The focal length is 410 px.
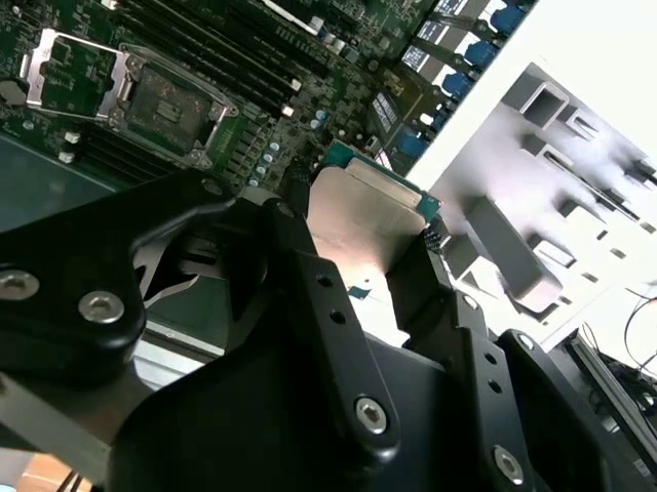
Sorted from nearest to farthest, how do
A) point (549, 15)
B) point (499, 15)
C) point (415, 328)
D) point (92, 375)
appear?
1. point (92, 375)
2. point (415, 328)
3. point (549, 15)
4. point (499, 15)

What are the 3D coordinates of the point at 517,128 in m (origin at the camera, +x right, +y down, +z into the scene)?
(0.178, -0.108, 0.377)

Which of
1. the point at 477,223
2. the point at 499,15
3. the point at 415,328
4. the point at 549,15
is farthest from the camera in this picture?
the point at 477,223

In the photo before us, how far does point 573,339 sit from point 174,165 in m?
1.286

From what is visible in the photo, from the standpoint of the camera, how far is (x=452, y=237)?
17.31 inches

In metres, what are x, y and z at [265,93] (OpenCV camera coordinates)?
(-0.051, -0.126, 0.340)

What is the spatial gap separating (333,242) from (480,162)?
0.983 ft

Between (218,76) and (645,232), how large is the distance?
47.5cm

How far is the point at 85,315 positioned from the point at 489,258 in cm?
42.0

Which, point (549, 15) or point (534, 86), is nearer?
point (549, 15)

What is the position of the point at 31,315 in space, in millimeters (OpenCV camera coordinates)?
(-42, 10, 57)

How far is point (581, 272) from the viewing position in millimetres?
476

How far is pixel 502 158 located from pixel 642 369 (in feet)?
5.834

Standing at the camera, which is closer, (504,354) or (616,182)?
(504,354)

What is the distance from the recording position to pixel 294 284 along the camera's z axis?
83 mm

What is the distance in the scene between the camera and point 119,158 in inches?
14.35

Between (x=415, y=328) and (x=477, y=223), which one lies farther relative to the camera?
(x=477, y=223)

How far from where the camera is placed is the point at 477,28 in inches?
8.81

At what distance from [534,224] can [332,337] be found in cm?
42.3

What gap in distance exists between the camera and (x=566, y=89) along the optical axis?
0.361 metres

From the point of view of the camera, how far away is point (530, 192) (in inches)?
16.19

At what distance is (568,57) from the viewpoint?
348 mm

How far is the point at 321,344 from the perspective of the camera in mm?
70
